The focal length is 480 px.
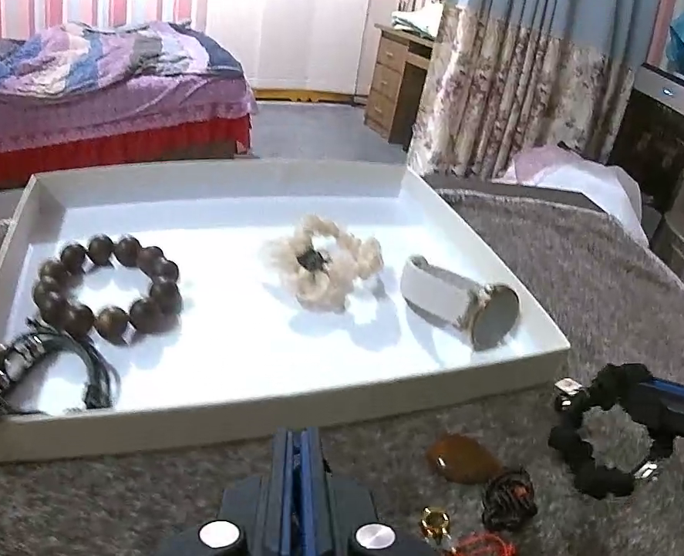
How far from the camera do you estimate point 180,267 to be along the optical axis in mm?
306

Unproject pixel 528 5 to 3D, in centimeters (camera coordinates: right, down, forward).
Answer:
(69.1, -99.3, 143.2)

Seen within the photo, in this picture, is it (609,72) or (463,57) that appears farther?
(609,72)

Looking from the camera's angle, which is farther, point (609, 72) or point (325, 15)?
point (325, 15)

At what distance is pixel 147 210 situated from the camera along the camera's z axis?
356mm

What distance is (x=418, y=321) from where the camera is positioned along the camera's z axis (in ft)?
1.01

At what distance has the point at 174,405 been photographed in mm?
180

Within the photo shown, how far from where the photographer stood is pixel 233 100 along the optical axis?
1984mm

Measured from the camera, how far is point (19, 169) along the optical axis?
175.1 cm

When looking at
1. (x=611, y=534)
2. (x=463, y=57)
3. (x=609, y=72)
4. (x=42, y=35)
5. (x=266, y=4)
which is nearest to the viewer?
(x=611, y=534)

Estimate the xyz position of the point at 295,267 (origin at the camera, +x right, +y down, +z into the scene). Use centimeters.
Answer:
(-2.9, -0.7, 30.2)

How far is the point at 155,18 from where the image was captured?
3207 millimetres

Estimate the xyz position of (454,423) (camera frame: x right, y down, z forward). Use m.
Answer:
(0.062, 0.077, 0.246)

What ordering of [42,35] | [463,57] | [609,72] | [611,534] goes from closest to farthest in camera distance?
[611,534], [463,57], [609,72], [42,35]

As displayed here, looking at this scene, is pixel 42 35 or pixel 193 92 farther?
pixel 42 35

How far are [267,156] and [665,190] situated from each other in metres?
1.92

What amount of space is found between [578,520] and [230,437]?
18.5 cm

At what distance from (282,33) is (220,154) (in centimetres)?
164.8

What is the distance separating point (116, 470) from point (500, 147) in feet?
6.04

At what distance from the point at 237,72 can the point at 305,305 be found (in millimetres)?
1940

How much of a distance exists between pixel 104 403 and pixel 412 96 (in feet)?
9.62

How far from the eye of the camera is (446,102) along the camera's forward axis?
62.71 inches

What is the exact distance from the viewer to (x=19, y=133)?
1.65 metres
